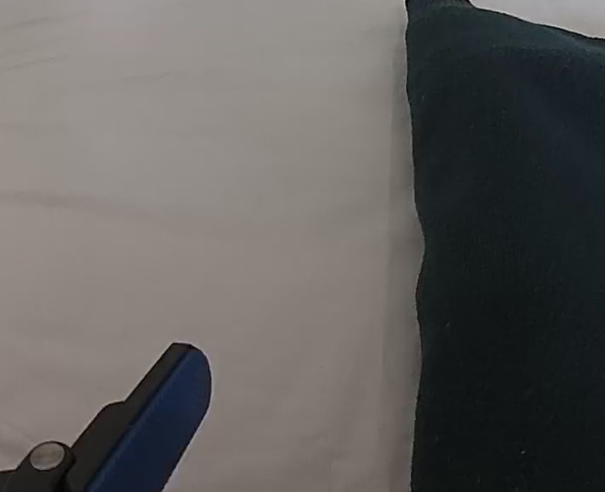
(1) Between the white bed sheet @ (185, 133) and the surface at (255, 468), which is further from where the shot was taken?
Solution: white bed sheet @ (185, 133)
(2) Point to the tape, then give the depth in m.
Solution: No tape in this image
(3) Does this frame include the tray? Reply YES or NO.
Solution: NO
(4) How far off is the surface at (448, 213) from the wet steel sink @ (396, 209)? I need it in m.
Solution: No wet steel sink in this image
